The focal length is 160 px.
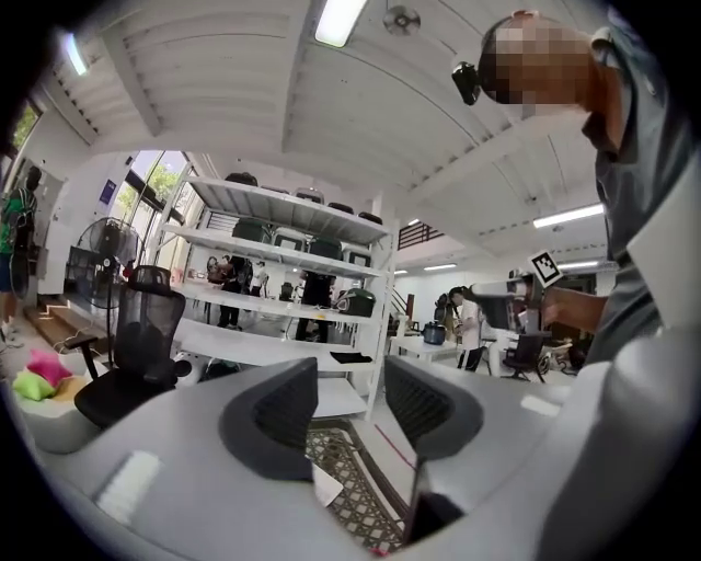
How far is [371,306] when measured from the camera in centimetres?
146.7

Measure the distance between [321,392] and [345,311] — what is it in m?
0.901

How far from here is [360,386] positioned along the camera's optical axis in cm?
171.8

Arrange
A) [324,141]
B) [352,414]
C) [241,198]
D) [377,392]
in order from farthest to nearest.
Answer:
[377,392], [324,141], [352,414], [241,198]

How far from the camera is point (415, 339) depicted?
2.071 metres

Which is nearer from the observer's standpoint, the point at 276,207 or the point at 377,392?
the point at 276,207

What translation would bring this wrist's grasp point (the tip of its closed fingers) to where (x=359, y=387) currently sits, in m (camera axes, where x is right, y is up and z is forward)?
(0.061, -1.220, 1.605)

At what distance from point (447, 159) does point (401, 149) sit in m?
0.564

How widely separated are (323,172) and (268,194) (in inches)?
41.25

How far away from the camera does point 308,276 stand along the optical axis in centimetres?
221.7

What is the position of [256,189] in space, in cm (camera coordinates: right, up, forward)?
(-73.0, 67.3, 104.7)

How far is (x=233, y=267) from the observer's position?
233.4 cm

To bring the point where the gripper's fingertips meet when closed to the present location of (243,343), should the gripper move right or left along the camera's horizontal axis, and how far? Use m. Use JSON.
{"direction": "left", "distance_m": 0.945}

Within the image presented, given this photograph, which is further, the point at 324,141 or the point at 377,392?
the point at 377,392

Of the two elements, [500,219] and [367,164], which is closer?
[367,164]

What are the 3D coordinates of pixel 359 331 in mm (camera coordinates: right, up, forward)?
(70, -631, 1895)

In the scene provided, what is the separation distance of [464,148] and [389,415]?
2.970 m

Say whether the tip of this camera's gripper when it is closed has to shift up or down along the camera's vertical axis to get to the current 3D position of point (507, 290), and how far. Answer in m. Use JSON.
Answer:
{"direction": "up", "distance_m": 0.030}

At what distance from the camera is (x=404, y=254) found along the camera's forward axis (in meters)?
5.360

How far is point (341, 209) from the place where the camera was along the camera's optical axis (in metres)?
1.602

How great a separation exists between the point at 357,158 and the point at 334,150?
0.303 metres

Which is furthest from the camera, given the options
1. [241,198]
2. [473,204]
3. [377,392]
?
[473,204]

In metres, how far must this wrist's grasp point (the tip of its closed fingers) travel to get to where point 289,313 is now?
1.117

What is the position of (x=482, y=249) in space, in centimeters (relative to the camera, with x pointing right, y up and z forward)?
(289.1, 65.3, 313.3)

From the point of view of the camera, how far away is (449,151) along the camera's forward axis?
4.690 feet

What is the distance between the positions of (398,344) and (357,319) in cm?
90.2

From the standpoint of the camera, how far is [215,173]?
4.256 m
